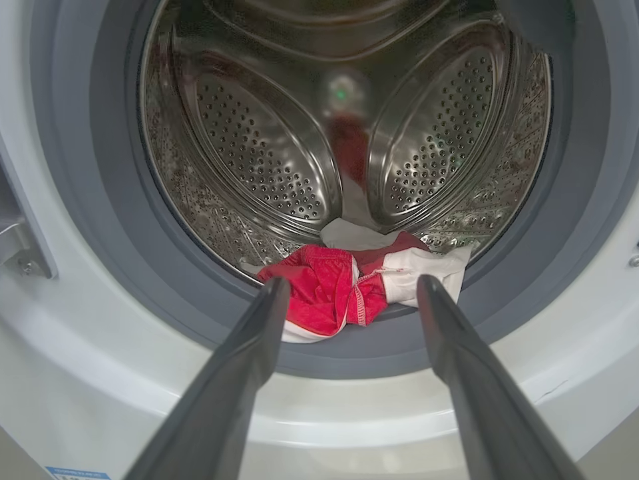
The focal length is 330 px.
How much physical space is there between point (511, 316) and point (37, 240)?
1.037 feet

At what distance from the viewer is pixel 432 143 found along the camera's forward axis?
493 mm

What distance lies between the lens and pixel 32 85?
0.154 m

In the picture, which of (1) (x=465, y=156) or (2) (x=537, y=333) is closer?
(2) (x=537, y=333)

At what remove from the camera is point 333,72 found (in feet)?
1.505

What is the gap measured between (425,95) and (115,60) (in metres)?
0.399

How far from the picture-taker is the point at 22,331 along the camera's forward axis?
9.08 inches

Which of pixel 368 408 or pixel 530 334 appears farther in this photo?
pixel 368 408

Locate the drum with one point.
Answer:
(259,133)

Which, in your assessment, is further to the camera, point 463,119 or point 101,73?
point 463,119

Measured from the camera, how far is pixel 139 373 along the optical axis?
0.270m

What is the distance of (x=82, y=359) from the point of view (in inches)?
9.90

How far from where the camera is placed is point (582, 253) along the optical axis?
190 millimetres

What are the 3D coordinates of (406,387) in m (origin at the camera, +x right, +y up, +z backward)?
(0.078, -0.132, -0.282)

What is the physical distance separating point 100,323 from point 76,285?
0.114ft

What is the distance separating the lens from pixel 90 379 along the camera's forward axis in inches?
10.02

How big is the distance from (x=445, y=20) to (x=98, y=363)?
20.17 inches

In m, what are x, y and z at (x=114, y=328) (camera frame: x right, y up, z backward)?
(-0.148, -0.064, -0.245)
